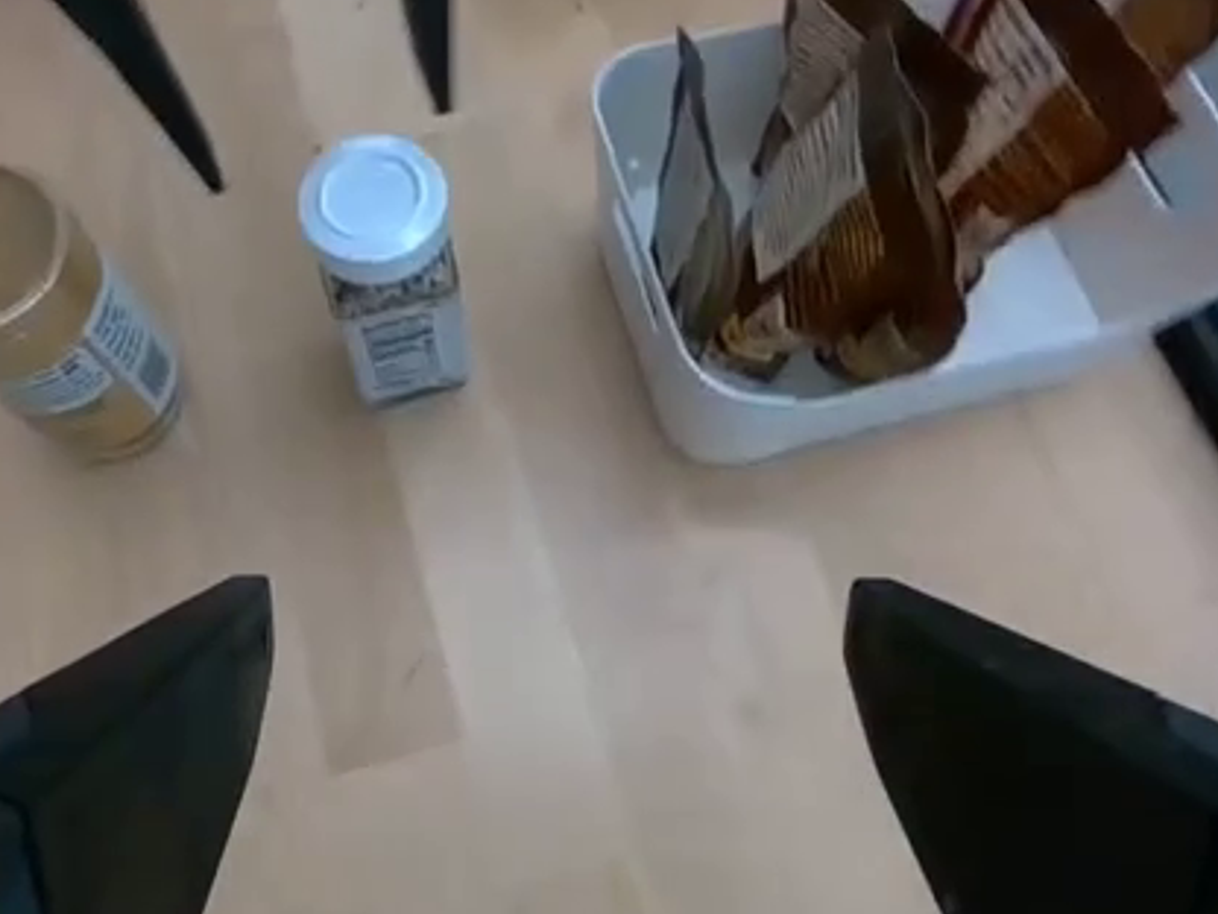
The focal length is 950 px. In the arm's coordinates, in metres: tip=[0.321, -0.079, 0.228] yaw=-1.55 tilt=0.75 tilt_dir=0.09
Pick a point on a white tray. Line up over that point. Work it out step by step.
White tray: pixel (1157, 241)
Where the gripper would land: (547, 761)
Gap right in the picture ≈ 0.221 m
Gap up in the picture ≈ 0.169 m
Picture right, in the arm's axes = (cos(yaw), sin(yaw)) = (cos(-1.55), sin(-1.55)) = (0.021, -1.000)
Picture up, in the arm's axes = (-sin(yaw), cos(yaw)) = (1.000, 0.021)
Move = gap right × picture right + gap up × picture up = 0.221 × (0.021, -1.000) + 0.169 × (1.000, 0.021) = (0.174, -0.217) m
New position = tip + move = (0.321, -0.079) + (0.174, -0.217) = (0.495, -0.296) m
Distance to move = √(0.174² + (-0.217)²) = 0.278 m
Lined up before the move (within 0.02 m)? 0.278 ≥ 0.02, so no
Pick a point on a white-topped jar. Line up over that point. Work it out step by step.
White-topped jar: pixel (370, 197)
Where the gripper would land: (547, 761)
Gap right in the picture ≈ -0.048 m
Gap up in the picture ≈ 0.150 m
Picture right, in the arm's axes = (cos(yaw), sin(yaw)) = (cos(-1.55), sin(-1.55)) = (0.021, -1.000)
Picture up, in the arm's axes = (-sin(yaw), cos(yaw)) = (1.000, 0.021)
Move = gap right × picture right + gap up × picture up = -0.048 × (0.021, -1.000) + 0.150 × (1.000, 0.021) = (0.149, 0.051) m
New position = tip + move = (0.321, -0.079) + (0.149, 0.051) = (0.470, -0.028) m
Distance to move = √(0.149² + 0.051²) = 0.157 m
Lined up before the move (within 0.02 m)? 0.157 ≥ 0.02, so no
